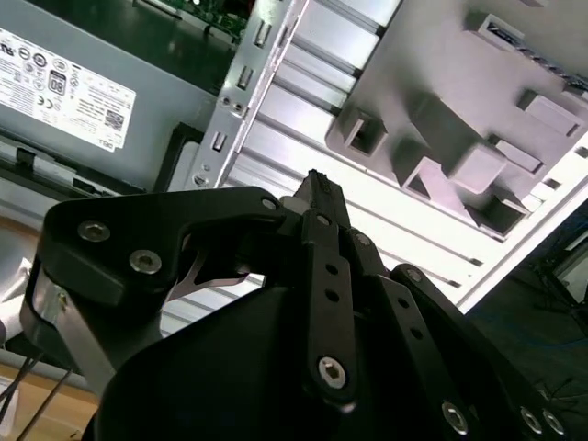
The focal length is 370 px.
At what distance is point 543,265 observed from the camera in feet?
4.166

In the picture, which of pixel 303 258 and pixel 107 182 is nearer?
pixel 303 258

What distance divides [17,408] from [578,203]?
119.3 centimetres

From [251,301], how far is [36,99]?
0.204 metres

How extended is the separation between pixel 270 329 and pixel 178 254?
0.088 ft

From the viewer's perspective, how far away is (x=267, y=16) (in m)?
0.165

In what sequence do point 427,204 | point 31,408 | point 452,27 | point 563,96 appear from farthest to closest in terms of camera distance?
1. point 31,408
2. point 427,204
3. point 563,96
4. point 452,27

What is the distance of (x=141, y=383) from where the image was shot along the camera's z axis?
0.184 ft

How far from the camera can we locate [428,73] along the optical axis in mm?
326

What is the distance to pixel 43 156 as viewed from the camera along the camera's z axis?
217 mm

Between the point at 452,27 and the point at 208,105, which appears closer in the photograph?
the point at 208,105

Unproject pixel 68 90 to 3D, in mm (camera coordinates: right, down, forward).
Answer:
(-126, -72, 203)

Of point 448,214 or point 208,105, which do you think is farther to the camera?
point 448,214

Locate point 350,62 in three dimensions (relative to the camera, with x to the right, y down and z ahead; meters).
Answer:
(0.053, -0.141, 0.332)

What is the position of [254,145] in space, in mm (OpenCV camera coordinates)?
(-39, -75, 378)

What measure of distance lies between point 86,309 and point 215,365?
31 millimetres

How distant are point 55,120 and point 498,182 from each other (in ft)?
1.277

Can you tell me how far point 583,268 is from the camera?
4.089 feet

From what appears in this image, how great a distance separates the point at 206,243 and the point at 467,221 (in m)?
0.379

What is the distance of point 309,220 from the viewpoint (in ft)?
0.388

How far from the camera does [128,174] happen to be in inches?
8.94

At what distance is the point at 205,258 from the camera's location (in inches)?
4.19

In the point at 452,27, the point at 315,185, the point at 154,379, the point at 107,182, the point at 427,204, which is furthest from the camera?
the point at 427,204
